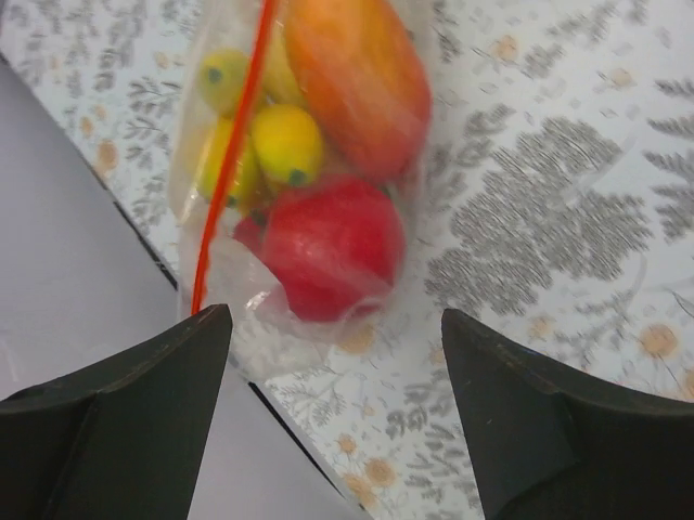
What's the distance from my viewpoint to the point at <468, 403>?
=> 0.118m
How far does the camera sit from the point at <150, 247>?
=> 0.504m
Say the depth of the point at <256, 460>.
=> 0.438m
Which is more close to camera, the point at <648, 29> or the point at <685, 380>?
=> the point at <648, 29>
